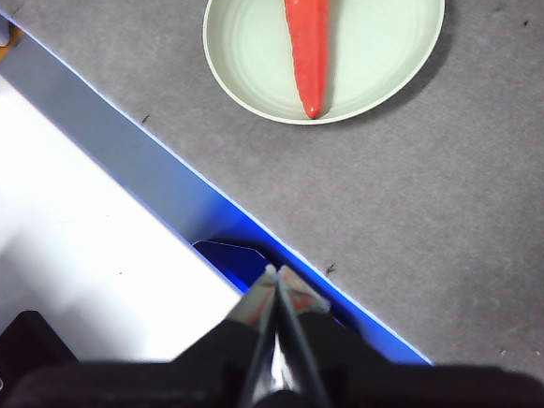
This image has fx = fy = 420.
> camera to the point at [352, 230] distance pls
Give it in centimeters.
I'd estimate 32 centimeters.
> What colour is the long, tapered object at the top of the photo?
Red-orange.
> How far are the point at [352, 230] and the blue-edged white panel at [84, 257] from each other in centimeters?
Straight line: 24 centimeters.
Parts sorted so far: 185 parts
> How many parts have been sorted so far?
185 parts.
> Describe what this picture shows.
A robot gripper hovers near a blue-edged white surface, with a red-orange carrot-like object on a pale green plate on a grey surface beyond it.
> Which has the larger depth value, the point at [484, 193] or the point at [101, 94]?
The point at [101, 94] sits farther back.
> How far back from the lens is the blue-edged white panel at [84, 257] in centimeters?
About 38 centimeters.
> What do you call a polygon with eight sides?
A polygon with eight sides is called an octagon.
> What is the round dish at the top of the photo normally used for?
It is normally used for holding or serving food.
